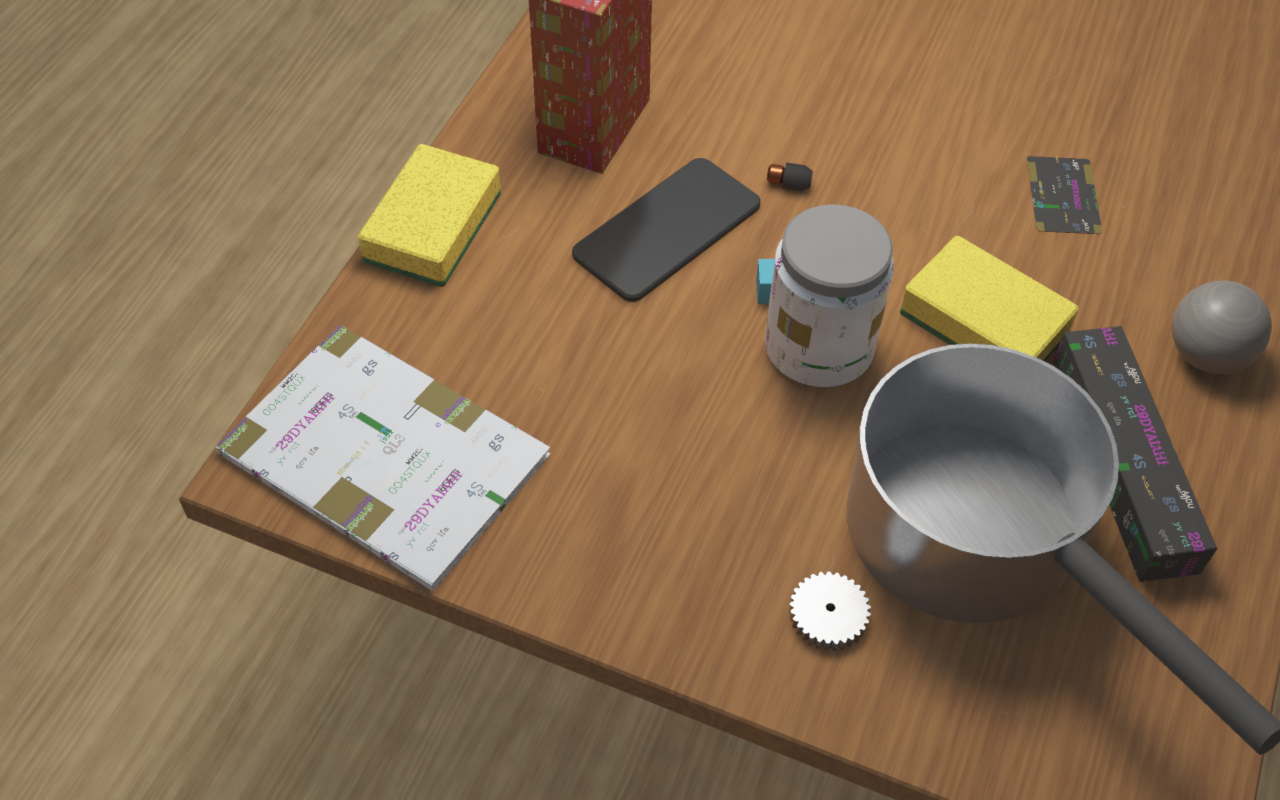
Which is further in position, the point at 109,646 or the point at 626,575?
the point at 109,646

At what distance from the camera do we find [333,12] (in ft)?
7.996

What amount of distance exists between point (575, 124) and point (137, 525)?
94.9 cm

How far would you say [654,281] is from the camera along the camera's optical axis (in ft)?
3.854

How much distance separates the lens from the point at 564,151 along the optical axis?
1250 millimetres

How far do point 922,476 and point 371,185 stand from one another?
1.341 metres

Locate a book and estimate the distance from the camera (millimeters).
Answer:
[385,455], 1074 millimeters

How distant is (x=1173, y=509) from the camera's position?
1.023 m

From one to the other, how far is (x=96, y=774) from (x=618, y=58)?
3.408ft

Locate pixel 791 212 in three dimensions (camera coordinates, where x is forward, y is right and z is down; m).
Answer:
(1.231, 0.126, -0.156)

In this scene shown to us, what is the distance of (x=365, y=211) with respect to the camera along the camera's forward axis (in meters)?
2.181

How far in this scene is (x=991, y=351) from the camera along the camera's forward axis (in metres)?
1.032

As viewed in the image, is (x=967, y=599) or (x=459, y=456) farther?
(x=459, y=456)

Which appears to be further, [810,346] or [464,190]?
[464,190]

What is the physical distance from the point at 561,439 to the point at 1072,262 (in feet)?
1.461

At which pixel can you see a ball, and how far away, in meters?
[1221, 327], 1.087 meters

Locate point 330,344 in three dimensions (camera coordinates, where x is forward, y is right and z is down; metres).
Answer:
(1.132, -0.236, -0.042)

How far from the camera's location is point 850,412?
1.113 m

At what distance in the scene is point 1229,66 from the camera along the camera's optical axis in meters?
1.342
